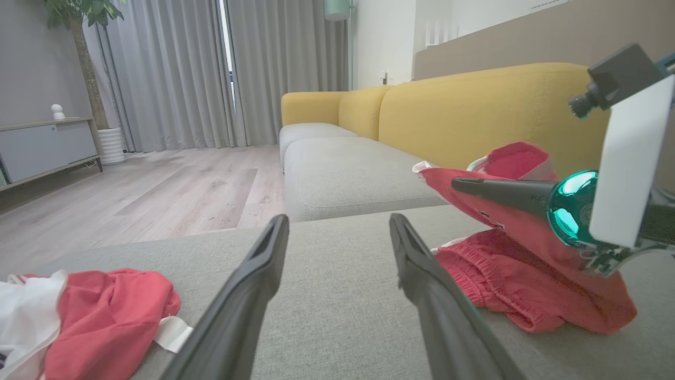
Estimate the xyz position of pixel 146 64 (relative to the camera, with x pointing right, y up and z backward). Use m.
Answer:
(-2.266, 1.626, -2.962)

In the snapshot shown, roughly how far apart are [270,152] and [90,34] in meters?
2.34

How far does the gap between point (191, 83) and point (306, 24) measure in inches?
63.22

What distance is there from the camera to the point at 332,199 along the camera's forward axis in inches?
26.22

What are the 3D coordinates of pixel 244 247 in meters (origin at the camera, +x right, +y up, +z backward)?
(-0.136, -0.067, -0.377)

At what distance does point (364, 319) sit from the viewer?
24.3 centimetres

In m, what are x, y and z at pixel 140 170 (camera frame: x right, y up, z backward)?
(-1.819, 0.285, -2.330)

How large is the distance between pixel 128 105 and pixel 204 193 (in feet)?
7.82

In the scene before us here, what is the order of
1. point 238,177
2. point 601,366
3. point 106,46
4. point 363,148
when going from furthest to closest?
1. point 106,46
2. point 238,177
3. point 363,148
4. point 601,366

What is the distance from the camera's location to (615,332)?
0.23 metres

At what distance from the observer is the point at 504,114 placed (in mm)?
712

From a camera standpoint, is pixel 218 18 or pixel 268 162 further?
pixel 218 18

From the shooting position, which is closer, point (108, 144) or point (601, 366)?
point (601, 366)

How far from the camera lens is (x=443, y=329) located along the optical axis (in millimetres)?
67

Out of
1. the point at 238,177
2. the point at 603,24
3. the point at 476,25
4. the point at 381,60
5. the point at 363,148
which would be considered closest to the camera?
the point at 603,24

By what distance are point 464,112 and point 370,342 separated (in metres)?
0.87

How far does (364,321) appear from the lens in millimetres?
241

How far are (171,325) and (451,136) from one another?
98.3cm

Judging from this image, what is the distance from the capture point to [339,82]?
11.429 ft

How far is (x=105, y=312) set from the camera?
0.715ft

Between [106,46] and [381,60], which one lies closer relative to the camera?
[381,60]

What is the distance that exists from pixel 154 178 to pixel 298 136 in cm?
132.1

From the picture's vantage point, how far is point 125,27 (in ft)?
9.15
